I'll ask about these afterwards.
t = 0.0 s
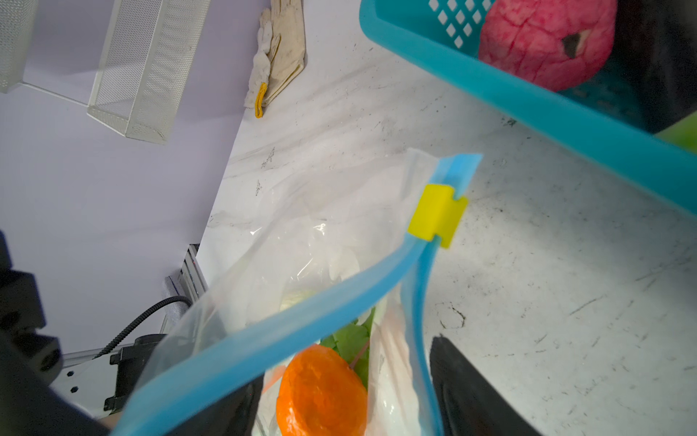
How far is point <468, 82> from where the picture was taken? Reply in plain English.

Point <468, 82> sits 118 mm from the camera.

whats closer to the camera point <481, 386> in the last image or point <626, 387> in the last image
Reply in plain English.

Between point <626, 387> in the last image and point <481, 386> in the last image, the nearer to the camera turns out to be point <481, 386> in the last image.

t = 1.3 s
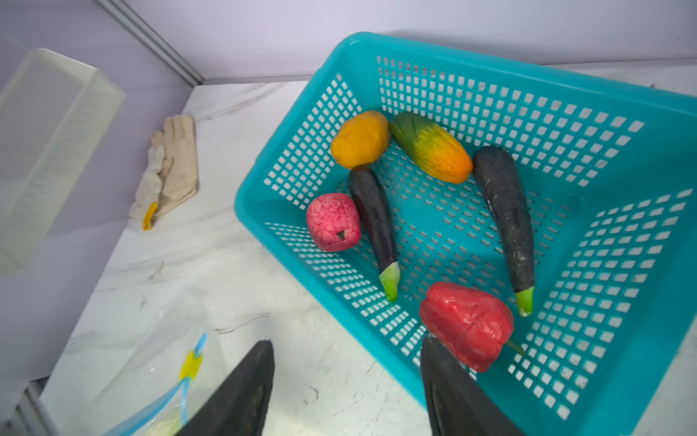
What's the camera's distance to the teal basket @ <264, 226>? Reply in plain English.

The teal basket @ <264, 226> has a depth from the camera of 271 mm.

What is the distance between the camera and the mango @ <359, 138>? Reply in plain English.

The z-distance from the camera to the mango @ <359, 138> is 311 mm.

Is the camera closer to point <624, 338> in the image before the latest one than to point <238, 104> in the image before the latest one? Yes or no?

Yes.

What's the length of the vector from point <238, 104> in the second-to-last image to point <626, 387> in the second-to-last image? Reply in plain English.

The distance from point <238, 104> in the second-to-last image to point <626, 387> in the second-to-last image is 695 mm.

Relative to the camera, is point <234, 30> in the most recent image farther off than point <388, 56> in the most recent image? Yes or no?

Yes.

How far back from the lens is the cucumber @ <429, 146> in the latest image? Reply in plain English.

The camera is separated from the cucumber @ <429, 146> in the latest image by 282 mm.

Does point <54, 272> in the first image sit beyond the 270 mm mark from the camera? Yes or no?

Yes.

